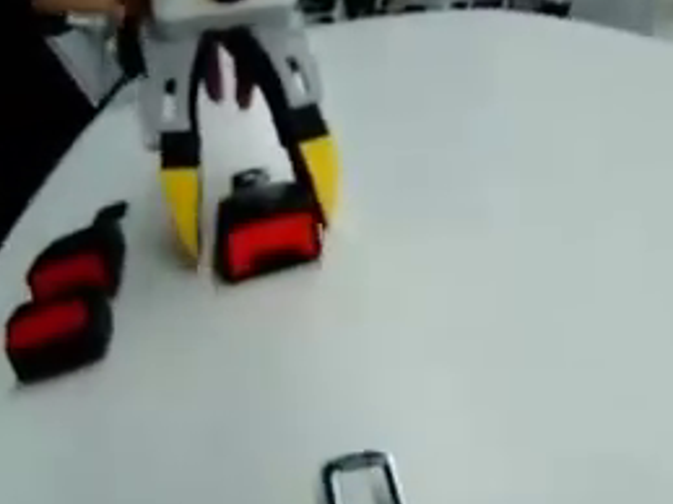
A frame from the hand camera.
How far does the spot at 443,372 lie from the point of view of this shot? Approximately 19.6 cm.
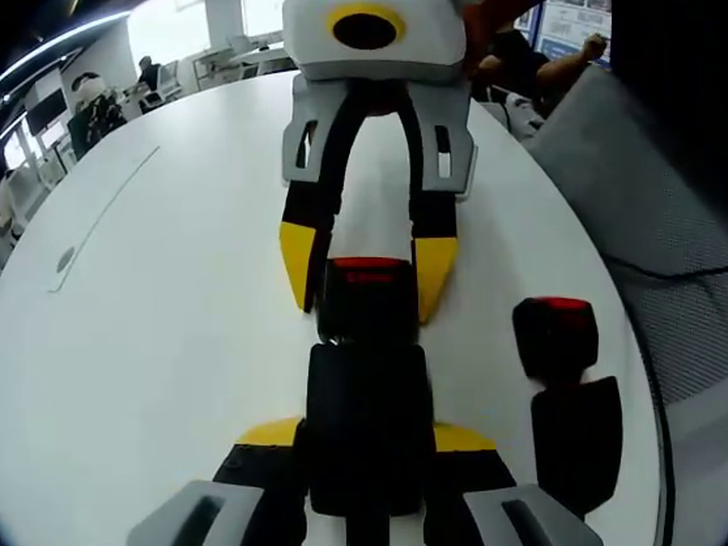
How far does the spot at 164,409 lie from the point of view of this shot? Approximately 11.4 cm.
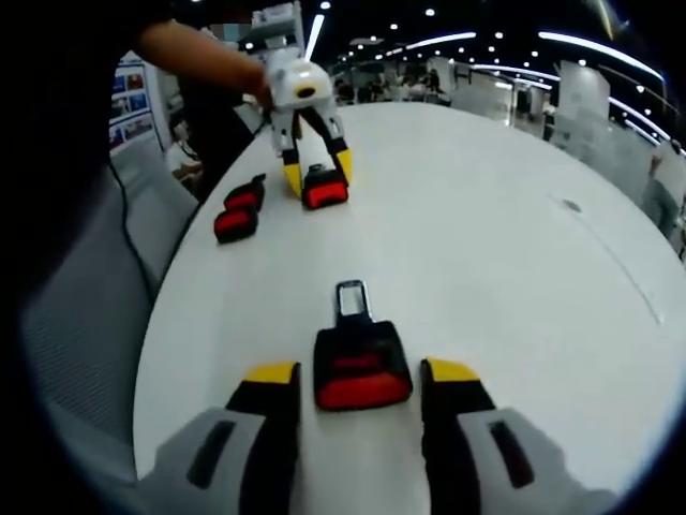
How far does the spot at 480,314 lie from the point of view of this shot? Approximately 14.2 cm.
